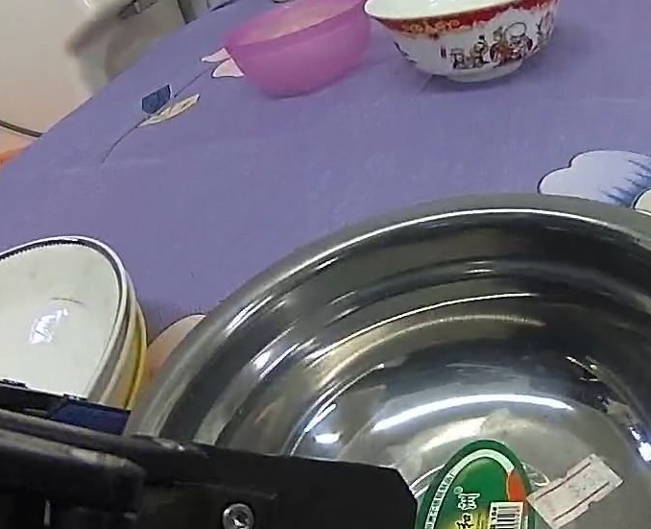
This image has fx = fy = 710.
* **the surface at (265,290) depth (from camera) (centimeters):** 16.6
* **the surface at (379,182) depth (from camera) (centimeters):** 31.4
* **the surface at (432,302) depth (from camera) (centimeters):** 16.8
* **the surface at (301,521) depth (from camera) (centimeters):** 9.4
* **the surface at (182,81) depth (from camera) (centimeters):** 57.3
